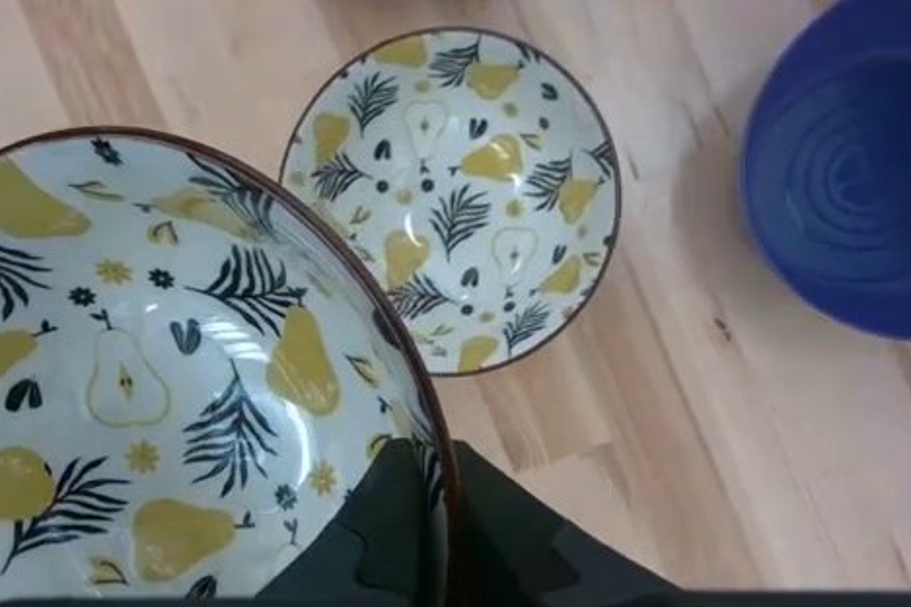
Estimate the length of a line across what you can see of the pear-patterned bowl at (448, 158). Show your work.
True size: about 11.6 cm
Edge pixels: (366, 51), (574, 314)
Size in pixels = sqrt((574 - 366)^2 + (314 - 51)^2) = 335 px
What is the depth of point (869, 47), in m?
0.222
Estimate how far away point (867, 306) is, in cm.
23.3
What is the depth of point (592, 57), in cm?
25.2
